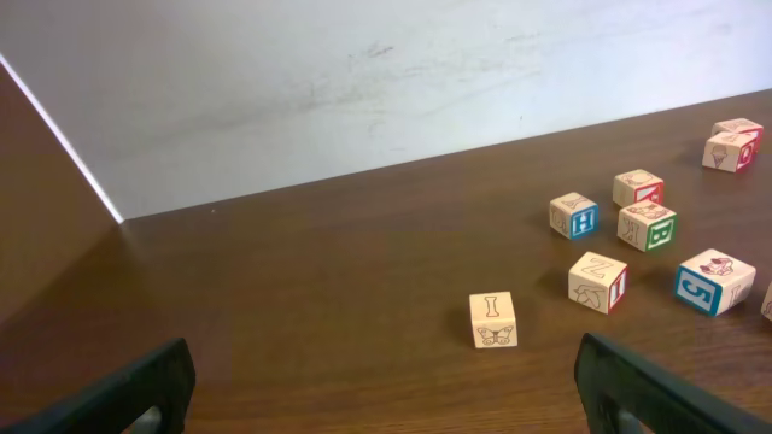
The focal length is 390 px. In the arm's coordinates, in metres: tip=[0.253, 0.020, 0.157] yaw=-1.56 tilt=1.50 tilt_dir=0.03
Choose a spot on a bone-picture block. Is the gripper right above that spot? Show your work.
Bone-picture block: pixel (495, 326)
Spot straight below the gripper: below the picture
Offset right in the picture ~ 0.046 m
Offset up in the picture ~ 0.134 m
Picture right, in the arm's axes = (cos(yaw), sin(yaw)) = (cos(-1.56), sin(-1.56)) = (0.011, -1.000)
Picture up, in the arm's axes = (-sin(yaw), cos(yaw)) = (1.000, 0.011)
Move = offset right * picture right + offset up * picture up = 0.046 * (0.011, -1.000) + 0.134 * (1.000, 0.011) = (0.135, -0.045) m
Target = tip + move = (0.253, 0.020) + (0.135, -0.045) = (0.388, -0.025) m
Length of the move = sqrt(0.135**2 + (-0.045)**2) = 0.142 m
Lined up (within 0.02 m)? 0.142 >= 0.02, so no
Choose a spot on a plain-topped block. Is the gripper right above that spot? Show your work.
Plain-topped block: pixel (639, 186)
Spot straight below the gripper: below the picture
Offset right in the picture ~ 0.216 m
Offset up in the picture ~ 0.270 m
Picture right, in the arm's axes = (cos(yaw), sin(yaw)) = (cos(-1.56), sin(-1.56)) = (0.011, -1.000)
Picture up, in the arm's axes = (-sin(yaw), cos(yaw)) = (1.000, 0.011)
Move = offset right * picture right + offset up * picture up = 0.216 * (0.011, -1.000) + 0.270 * (1.000, 0.011) = (0.272, -0.213) m
Target = tip + move = (0.253, 0.020) + (0.272, -0.213) = (0.525, -0.193) m
Length of the move = sqrt(0.272**2 + (-0.213)**2) = 0.345 m
Lined up (within 0.02 m)? 0.345 >= 0.02, so no
